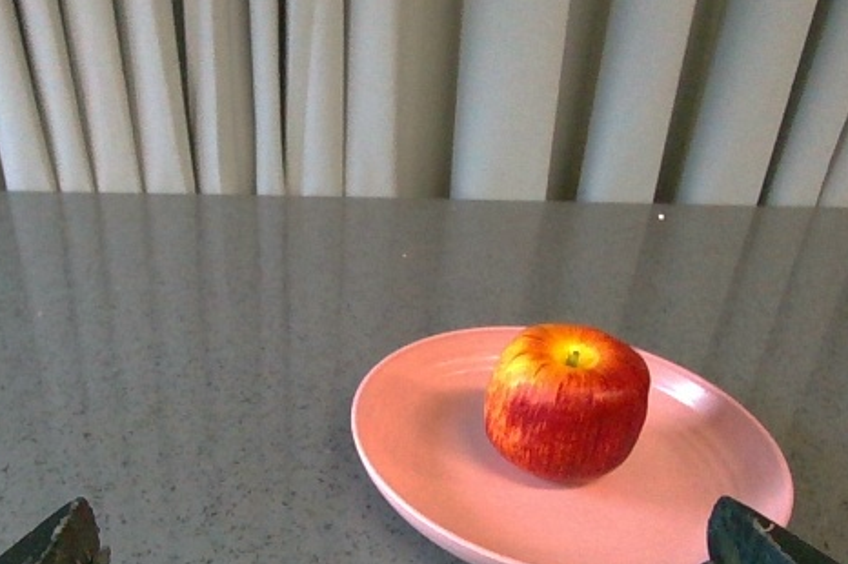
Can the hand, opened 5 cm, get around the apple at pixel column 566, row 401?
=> Nope.
